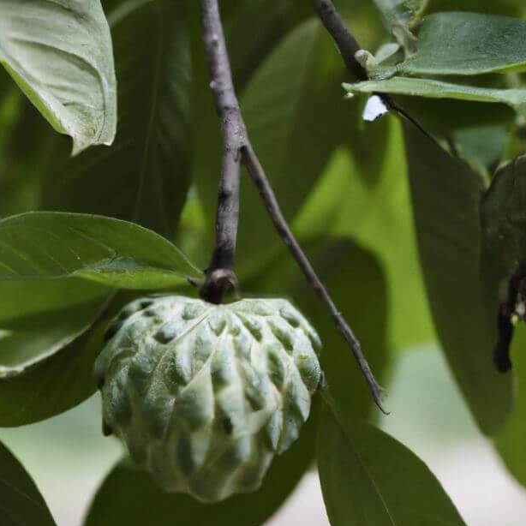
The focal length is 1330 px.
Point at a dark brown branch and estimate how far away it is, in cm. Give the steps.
Pixel: (307, 267)
Endpoints: (243, 152), (382, 409)
Apparent size = √((382 − 243)² + (409 − 152)²) = 292 px
Physical size ≈ 8.9 cm
Distance from the camera = focal length × physical size ÷ apparent size = 1330 × 8.9 ÷ 292 = 40.5 cm
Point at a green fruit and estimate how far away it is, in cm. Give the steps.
Pixel: (208, 388)
Endpoints: (104, 400), (321, 376)
Apparent size = √((321 − 104)² + (400 − 376)²) = 218 px
Physical size ≈ 6.3 cm
Distance from the camera = focal length × physical size ÷ apparent size = 1330 × 6.3 ÷ 218 = 38.4 cm
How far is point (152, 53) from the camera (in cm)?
51.0
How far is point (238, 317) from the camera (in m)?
0.39
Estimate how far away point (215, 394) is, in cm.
37.5
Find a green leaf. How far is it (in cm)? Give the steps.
Pixel: (456, 274)
Endpoints: (415, 128), (489, 433)
Apparent size = √((489 − 415)² + (433 − 128)²) = 314 px
Physical size ≈ 12.0 cm
Distance from the camera = focal length × physical size ÷ apparent size = 1330 × 12.0 ÷ 314 = 50.8 cm
